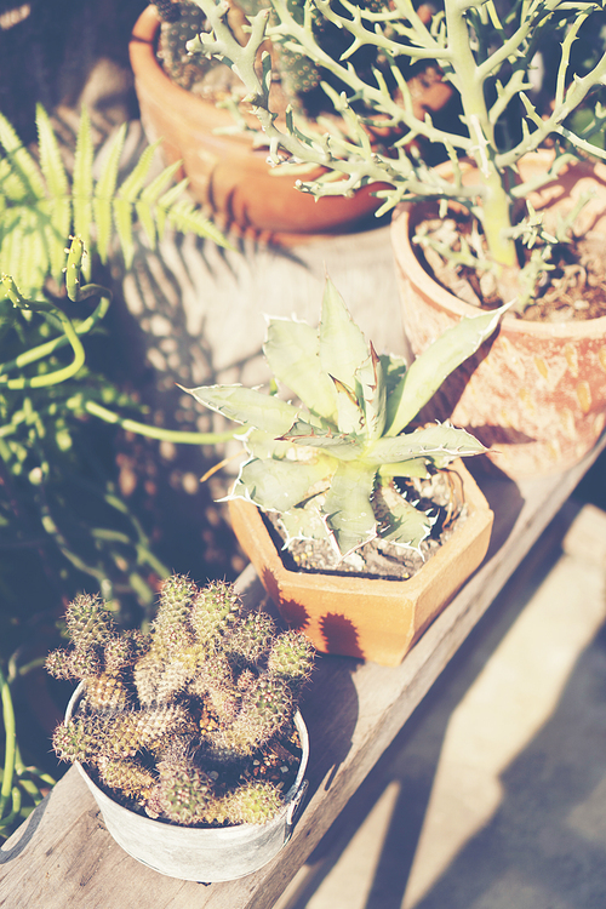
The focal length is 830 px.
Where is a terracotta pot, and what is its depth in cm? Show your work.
Location: (362, 598)
Edge pixels: (270, 595), (479, 564)
Size in the image = √((479 - 270)² + (595 - 564)²) = 211 px
Actual size ≈ 10.1 cm
Distance from the camera = focal length · actual size / size in the image = 830 · 10.1 / 211 = 39.7 cm
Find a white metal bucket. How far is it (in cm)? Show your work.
Location: (201, 842)
Edge pixels: (107, 825), (289, 835)
Size in the image = √((289 - 107)² + (835 - 825)²) = 182 px
Actual size ≈ 7.3 cm
Distance from the camera = focal length · actual size / size in the image = 830 · 7.3 / 182 = 33.3 cm
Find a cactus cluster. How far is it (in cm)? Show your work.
Location: (184, 704)
Edge pixels: (53, 651), (296, 758)
Size in the image = √((296 - 53)² + (758 - 651)²) = 266 px
Actual size ≈ 11.0 cm
Distance from the camera = focal length · actual size / size in the image = 830 · 11.0 / 266 = 34.3 cm
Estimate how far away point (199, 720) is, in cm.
35.2
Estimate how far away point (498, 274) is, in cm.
47.2
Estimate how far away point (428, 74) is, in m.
0.529
